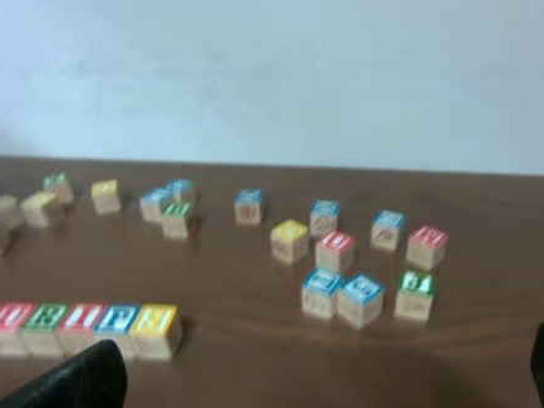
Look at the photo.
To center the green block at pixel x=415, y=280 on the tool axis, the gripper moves 8.8 cm right and 13.0 cm down.
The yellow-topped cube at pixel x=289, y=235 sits 33.5 cm from the gripper's fingertips.
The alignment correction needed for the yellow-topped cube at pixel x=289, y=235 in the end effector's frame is 3.2 cm left and 11.9 cm down.
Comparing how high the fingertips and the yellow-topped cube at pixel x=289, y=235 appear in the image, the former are lower.
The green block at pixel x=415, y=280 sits 28.7 cm from the gripper's fingertips.
